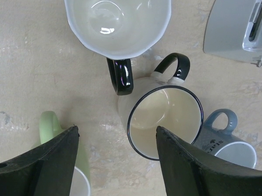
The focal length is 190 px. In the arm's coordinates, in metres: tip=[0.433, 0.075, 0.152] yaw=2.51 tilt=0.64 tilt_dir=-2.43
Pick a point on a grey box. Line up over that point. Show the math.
Grey box: at (253, 30)
Going straight down, the gripper lands at: (101, 107)
Gap right in the image ≈ 0.169 m
Gap up in the image ≈ 0.100 m
Image right, in the arm's axes = (cos(yaw), sin(yaw)) = (cos(2.51), sin(2.51)) = (-0.807, 0.590)
Image up, in the arm's axes = (-sin(yaw), cos(yaw)) = (-0.590, -0.807)
Move = gap right * image right + gap up * image up = 0.169 * (-0.807, 0.590) + 0.100 * (-0.590, -0.807) = (-0.195, 0.019) m
Target = tip + move = (0.433, 0.075) + (-0.195, 0.019) = (0.238, 0.094) m
Distance to move = sqrt((-0.195)^2 + 0.019^2) = 0.196 m
Lined up before the move (within 0.02 m)? 0.196 >= 0.02, so no
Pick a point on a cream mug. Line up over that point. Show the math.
Cream mug: at (164, 120)
Going straight down, the gripper lands at: (101, 107)
Gap right in the image ≈ 0.096 m
Gap up in the image ≈ -0.023 m
Image right, in the arm's axes = (cos(yaw), sin(yaw)) = (cos(2.51), sin(2.51)) = (-0.807, 0.590)
Image up, in the arm's axes = (-sin(yaw), cos(yaw)) = (-0.590, -0.807)
Move = gap right * image right + gap up * image up = 0.096 * (-0.807, 0.590) + (-0.023) * (-0.590, -0.807) = (-0.064, 0.075) m
Target = tip + move = (0.433, 0.075) + (-0.064, 0.075) = (0.369, 0.150) m
Distance to move = sqrt((-0.064)^2 + 0.075^2) = 0.099 m
Lined up before the move (within 0.02 m)? 0.099 >= 0.02, so no
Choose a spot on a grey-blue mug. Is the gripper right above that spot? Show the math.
Grey-blue mug: at (227, 146)
Going straight down, the gripper lands at: (101, 107)
Gap right in the image ≈ 0.148 m
Gap up in the image ≈ -0.038 m
Image right, in the arm's axes = (cos(yaw), sin(yaw)) = (cos(2.51), sin(2.51)) = (-0.807, 0.590)
Image up, in the arm's axes = (-sin(yaw), cos(yaw)) = (-0.590, -0.807)
Move = gap right * image right + gap up * image up = 0.148 * (-0.807, 0.590) + (-0.038) * (-0.590, -0.807) = (-0.097, 0.118) m
Target = tip + move = (0.433, 0.075) + (-0.097, 0.118) = (0.336, 0.193) m
Distance to move = sqrt((-0.097)^2 + 0.118^2) = 0.153 m
Lined up (within 0.02 m)? 0.153 >= 0.02, so no
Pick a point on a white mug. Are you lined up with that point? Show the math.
White mug: at (118, 24)
Going straight down, the gripper lands at: (101, 107)
Gap right in the image ≈ 0.021 m
Gap up in the image ≈ 0.113 m
Image right, in the arm's axes = (cos(yaw), sin(yaw)) = (cos(2.51), sin(2.51)) = (-0.807, 0.590)
Image up, in the arm's axes = (-sin(yaw), cos(yaw)) = (-0.590, -0.807)
Move = gap right * image right + gap up * image up = 0.021 * (-0.807, 0.590) + 0.113 * (-0.590, -0.807) = (-0.084, -0.079) m
Target = tip + move = (0.433, 0.075) + (-0.084, -0.079) = (0.349, -0.004) m
Distance to move = sqrt((-0.084)^2 + (-0.079)^2) = 0.115 m
Lined up (within 0.02 m)? 0.115 >= 0.02, so no
